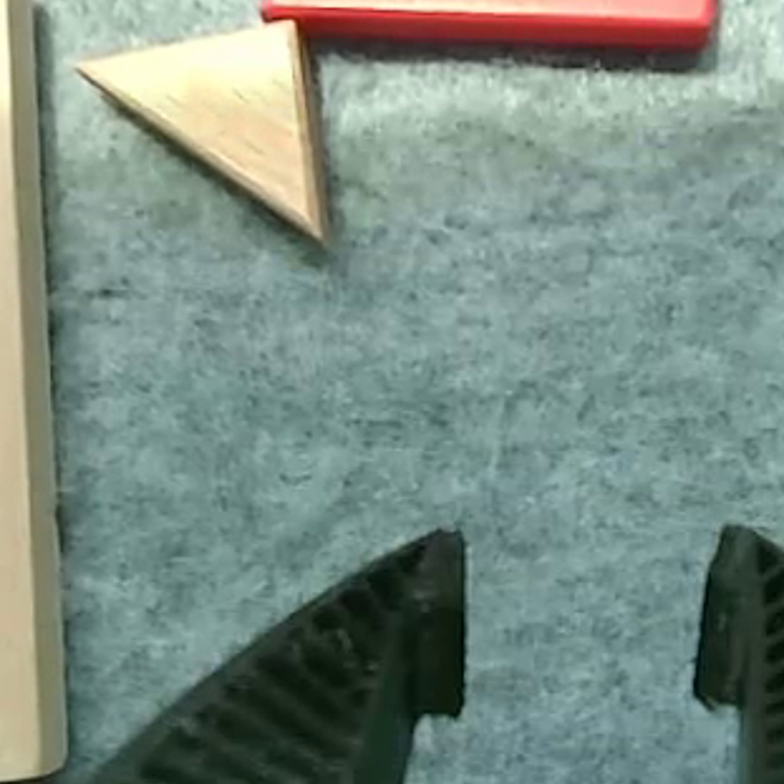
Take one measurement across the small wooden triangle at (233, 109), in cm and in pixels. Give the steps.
Actual size ~ 2.5 cm
Edges: (199, 160), (293, 23)
Apparent size = sqrt((293 - 199)**2 + (160 - 23)**2) = 166 px
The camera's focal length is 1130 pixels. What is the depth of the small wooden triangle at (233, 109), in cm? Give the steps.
Distance from the camera = focal length * actual size / apparent size = 1130 * 2.5 / 166 = 17.0 cm
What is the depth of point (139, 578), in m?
0.168
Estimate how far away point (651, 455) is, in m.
0.167
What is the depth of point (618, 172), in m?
0.174
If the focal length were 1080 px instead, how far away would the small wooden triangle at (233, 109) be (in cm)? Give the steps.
Distance from the camera = focal length * actual size / apparent size = 1080 * 2.5 / 166 = 16.3 cm
